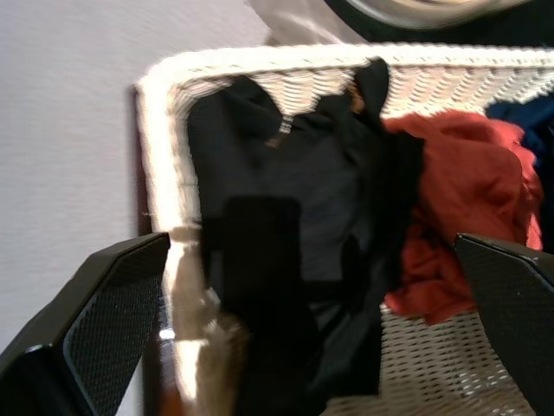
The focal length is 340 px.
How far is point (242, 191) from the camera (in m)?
0.24
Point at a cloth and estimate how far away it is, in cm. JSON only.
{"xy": [479, 185], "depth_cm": 26.2}
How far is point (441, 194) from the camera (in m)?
0.27
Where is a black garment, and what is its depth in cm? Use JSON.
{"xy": [306, 208], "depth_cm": 24.9}
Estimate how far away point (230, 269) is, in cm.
23.2
